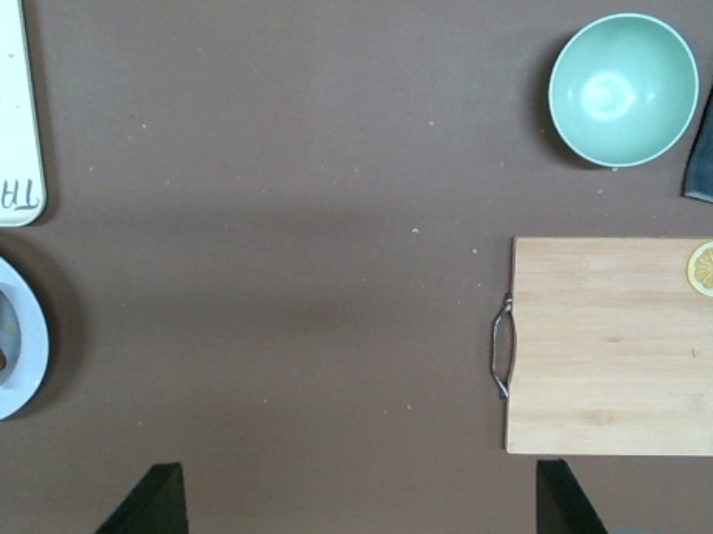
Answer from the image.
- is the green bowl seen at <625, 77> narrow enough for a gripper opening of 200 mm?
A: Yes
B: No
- A
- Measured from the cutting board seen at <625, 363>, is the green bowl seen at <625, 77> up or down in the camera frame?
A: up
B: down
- A
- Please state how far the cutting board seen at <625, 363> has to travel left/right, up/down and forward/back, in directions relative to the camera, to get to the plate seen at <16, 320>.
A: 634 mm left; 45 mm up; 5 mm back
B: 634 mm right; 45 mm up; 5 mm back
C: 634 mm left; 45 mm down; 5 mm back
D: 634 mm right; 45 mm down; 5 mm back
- A
